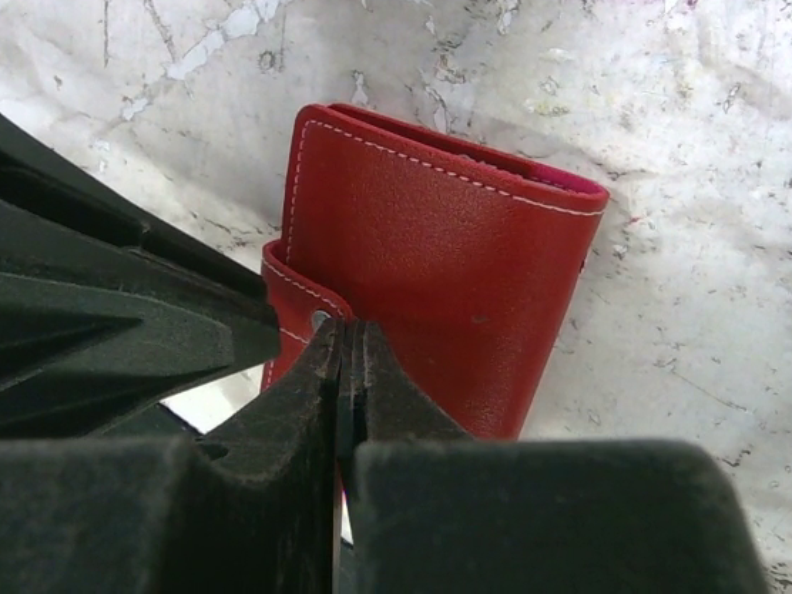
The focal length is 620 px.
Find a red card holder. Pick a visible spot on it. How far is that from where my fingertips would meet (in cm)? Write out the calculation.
Where the fingertips would meet: at (350, 332), depth ≈ 14.9 cm
Red card holder: at (439, 230), depth ≈ 13.5 cm
Ahead = object depth - fingertip depth = 13.5 - 14.9 = -1.4 cm
Right of the fingertips ≈ 2.0 cm
Down from the fingertips ≈ -2.4 cm
Distance = √(ahead² + right² + down²) = √((-1.4)² + 2.0² + (-2.4)²) = 3.4 cm
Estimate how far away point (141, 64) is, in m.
0.193
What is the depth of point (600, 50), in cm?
12.9
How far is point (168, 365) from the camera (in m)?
0.133
